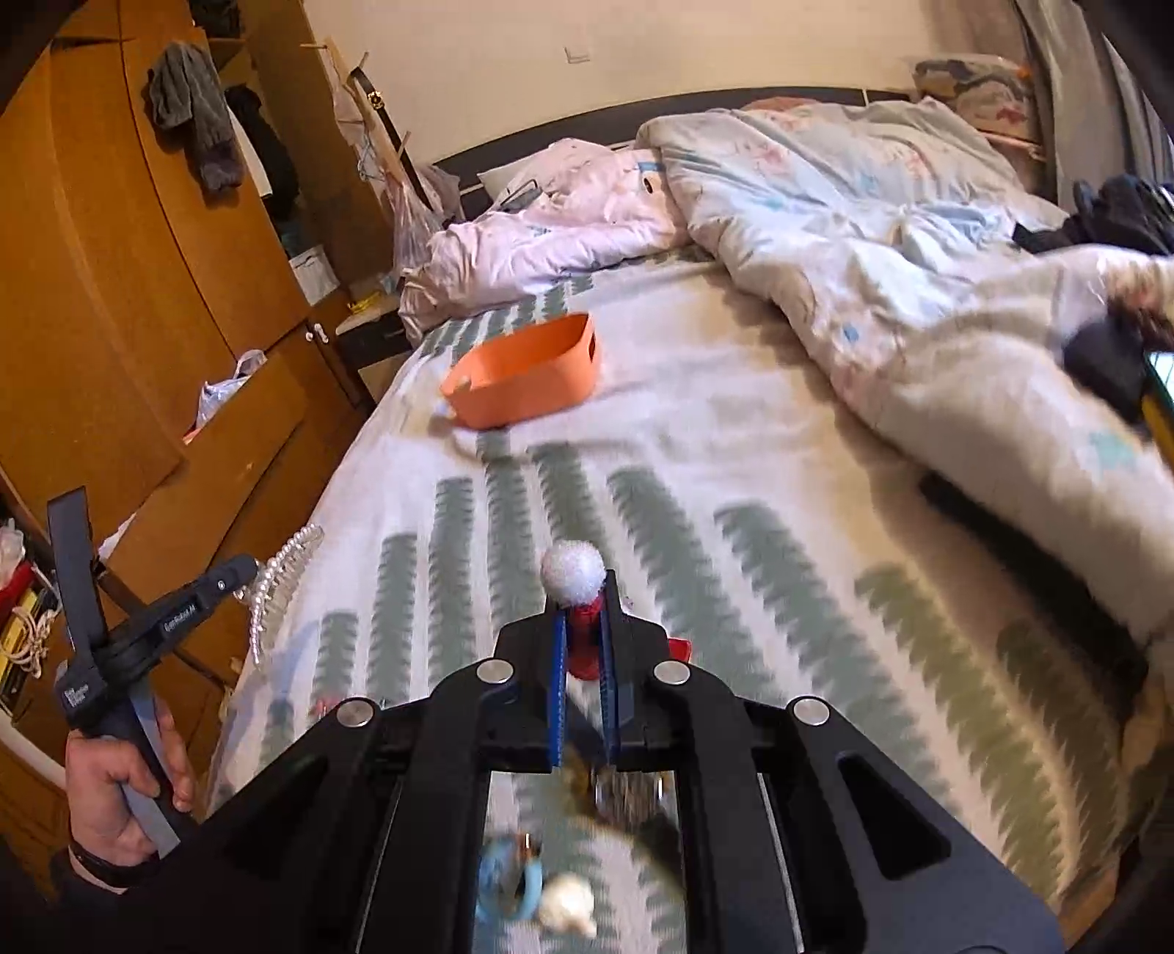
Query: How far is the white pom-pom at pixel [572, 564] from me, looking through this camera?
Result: About 10.6 cm
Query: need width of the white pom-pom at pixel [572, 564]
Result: About 1.5 cm
